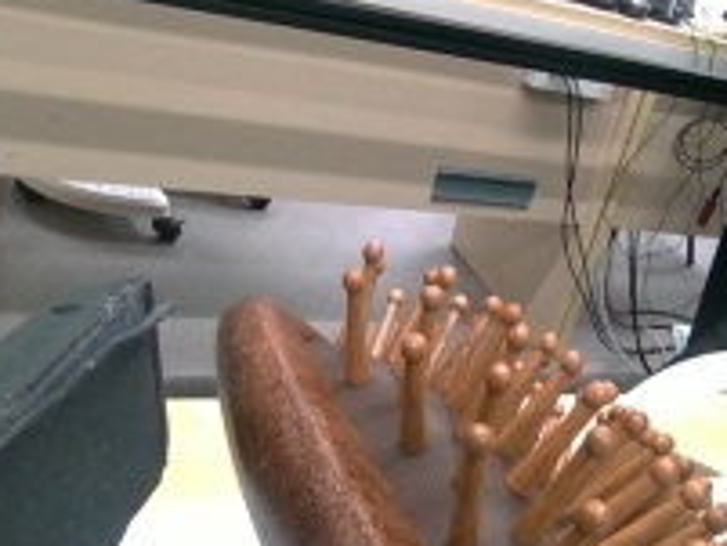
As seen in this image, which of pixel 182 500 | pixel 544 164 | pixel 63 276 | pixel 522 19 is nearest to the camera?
pixel 182 500

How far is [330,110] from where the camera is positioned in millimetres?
1328

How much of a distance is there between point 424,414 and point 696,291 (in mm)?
1977

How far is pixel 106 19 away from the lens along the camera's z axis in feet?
3.856

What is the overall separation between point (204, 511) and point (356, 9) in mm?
770

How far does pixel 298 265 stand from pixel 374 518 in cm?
178.4

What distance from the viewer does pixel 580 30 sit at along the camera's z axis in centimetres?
130.1

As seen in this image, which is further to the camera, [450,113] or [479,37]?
[450,113]

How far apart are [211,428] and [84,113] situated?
1.014 metres

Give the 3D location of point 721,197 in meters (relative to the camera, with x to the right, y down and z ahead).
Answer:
(0.759, -0.161, 1.599)

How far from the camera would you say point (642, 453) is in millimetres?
89

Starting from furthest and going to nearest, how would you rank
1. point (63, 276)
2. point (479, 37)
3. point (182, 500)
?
point (63, 276) > point (479, 37) > point (182, 500)

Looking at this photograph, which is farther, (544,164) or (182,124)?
(544,164)

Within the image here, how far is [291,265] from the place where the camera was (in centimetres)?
184.3

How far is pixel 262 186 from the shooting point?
4.532 ft

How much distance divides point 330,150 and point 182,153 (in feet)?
0.809

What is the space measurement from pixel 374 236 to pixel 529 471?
2.002m

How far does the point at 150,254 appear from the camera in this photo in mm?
1758

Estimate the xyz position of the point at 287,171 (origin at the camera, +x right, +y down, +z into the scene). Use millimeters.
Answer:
(-128, -176, 1377)

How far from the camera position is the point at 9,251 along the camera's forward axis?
165.1 centimetres

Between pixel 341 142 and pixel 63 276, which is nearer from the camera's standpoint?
pixel 341 142

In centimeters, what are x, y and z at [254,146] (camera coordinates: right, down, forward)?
(-17.9, -21.3, 133.8)

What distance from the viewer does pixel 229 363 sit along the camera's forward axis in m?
0.096
